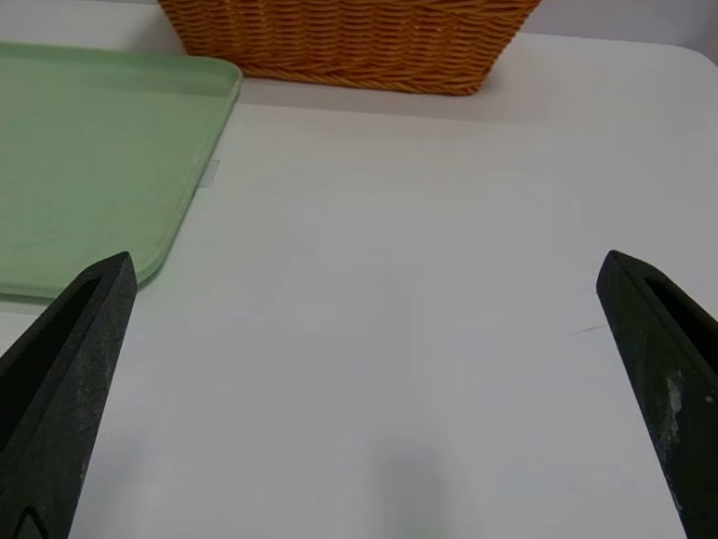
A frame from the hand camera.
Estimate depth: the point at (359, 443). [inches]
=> 8.7in.
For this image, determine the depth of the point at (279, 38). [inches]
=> 17.1in.
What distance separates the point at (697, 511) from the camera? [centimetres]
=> 8.7cm.
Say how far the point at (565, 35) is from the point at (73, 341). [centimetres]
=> 60.8cm.
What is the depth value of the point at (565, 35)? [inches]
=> 23.5in.
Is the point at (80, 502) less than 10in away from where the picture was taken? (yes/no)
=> Yes.
